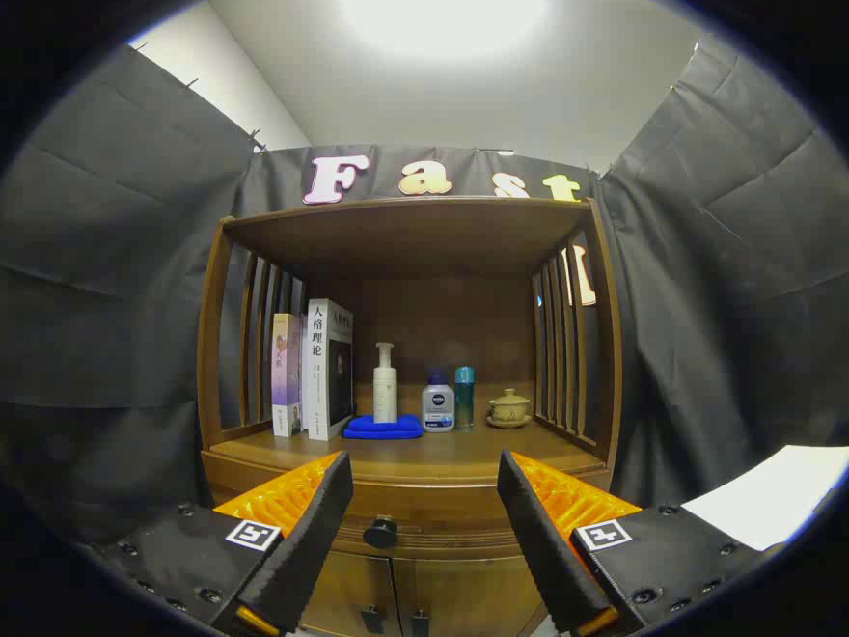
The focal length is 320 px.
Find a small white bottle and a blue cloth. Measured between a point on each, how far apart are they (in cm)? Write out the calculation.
Small white bottle: at (383, 373), depth ≈ 57.7 cm
Blue cloth: at (362, 428), depth ≈ 50.4 cm
Difference across the image ≈ 10.3 cm
Depth difference = 57.7 - 50.4 = 7.3 cm
Total distance = sqrt(difference across the image^2 + depth difference^2) = sqrt(10.3^2 + 7.3^2) = 12.6 cm
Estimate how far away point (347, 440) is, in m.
0.48
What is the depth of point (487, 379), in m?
0.67
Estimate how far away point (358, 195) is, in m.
1.25
